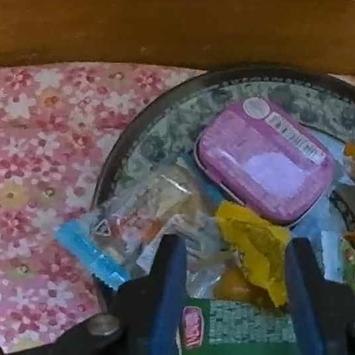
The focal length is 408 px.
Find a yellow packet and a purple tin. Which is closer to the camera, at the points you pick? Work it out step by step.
Yellow packet: pixel (255, 248), depth ≈ 14.0 cm
Purple tin: pixel (262, 162), depth ≈ 17.6 cm
Compare the depths: 14.0 < 17.6
Answer: yellow packet
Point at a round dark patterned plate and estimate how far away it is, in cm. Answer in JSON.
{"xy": [142, 148], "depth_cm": 17.6}
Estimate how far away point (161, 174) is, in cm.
16.2
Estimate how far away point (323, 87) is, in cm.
21.4
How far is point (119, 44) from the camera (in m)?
0.180
